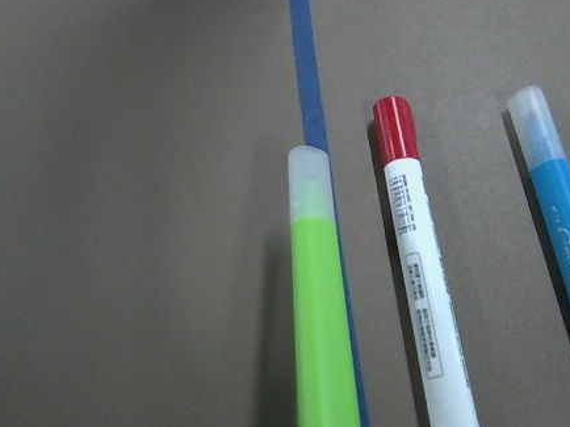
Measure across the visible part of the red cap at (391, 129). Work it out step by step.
Actual size ~ 1.5 cm
Edge pixels: (377, 132), (414, 126)
Apparent size = sqrt((414 - 377)**2 + (132 - 126)**2) = 37 px
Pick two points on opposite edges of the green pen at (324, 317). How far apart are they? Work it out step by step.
Actual size ~ 1.5 cm
Edge pixels: (295, 320), (346, 315)
Apparent size = sqrt((346 - 295)**2 + (320 - 315)**2) = 51 px
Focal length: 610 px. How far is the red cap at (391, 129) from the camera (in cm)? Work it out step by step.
Distance from the camera = focal length * actual size / apparent size = 610 * 1.5 / 37 = 24.7 cm
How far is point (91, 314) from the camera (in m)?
0.240
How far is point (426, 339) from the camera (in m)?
0.213
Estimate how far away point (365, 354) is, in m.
0.223
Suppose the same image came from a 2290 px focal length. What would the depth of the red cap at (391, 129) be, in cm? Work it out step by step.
Distance from the camera = focal length * actual size / apparent size = 2290 * 1.5 / 37 = 92.8 cm
